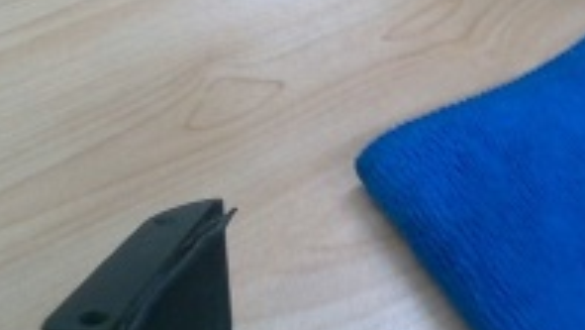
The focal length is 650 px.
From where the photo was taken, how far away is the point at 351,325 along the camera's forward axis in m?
0.15

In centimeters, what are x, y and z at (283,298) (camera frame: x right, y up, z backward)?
(-0.2, -3.3, -15.7)

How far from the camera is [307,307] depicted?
6.15 inches

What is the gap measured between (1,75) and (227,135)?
66 mm

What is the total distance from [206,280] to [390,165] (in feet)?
0.27

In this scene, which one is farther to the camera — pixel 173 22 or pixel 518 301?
pixel 173 22

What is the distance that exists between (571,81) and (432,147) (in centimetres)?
5.9

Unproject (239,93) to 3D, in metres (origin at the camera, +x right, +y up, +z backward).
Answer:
(-0.015, 0.020, -0.193)

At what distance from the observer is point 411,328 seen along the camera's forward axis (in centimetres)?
15.3

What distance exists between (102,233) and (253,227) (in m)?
0.04

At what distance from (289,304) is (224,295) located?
0.06 meters

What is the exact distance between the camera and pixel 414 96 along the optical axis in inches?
7.62

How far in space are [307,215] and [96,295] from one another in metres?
0.10

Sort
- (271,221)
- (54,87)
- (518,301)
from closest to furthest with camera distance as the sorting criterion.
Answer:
(518,301)
(271,221)
(54,87)

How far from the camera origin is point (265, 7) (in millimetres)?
212

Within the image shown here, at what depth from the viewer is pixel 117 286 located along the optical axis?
7.6cm

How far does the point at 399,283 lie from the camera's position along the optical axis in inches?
6.29

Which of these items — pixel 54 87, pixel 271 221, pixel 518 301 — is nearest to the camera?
pixel 518 301

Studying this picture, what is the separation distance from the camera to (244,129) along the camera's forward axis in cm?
18.5

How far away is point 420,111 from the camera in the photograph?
19.1 centimetres

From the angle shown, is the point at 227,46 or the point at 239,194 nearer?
the point at 239,194

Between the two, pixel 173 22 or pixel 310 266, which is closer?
pixel 310 266

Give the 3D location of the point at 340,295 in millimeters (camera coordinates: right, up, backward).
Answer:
(12, -32, -158)
